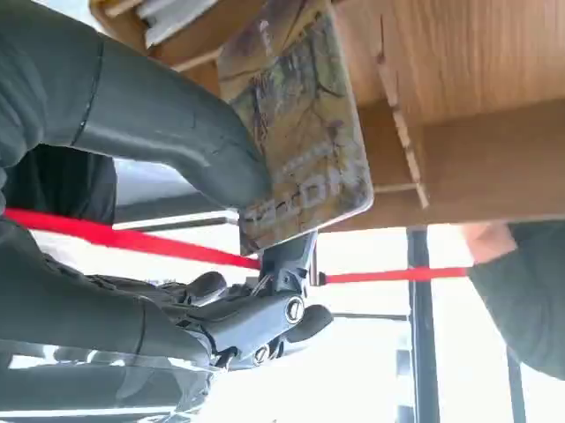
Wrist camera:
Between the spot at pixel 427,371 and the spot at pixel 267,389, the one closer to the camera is the spot at pixel 427,371.
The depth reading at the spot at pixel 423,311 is 3.28 m.
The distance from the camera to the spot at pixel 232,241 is 3.37 m.
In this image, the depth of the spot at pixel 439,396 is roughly 3.12 m.
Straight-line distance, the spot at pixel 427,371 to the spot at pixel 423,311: 0.48 m.
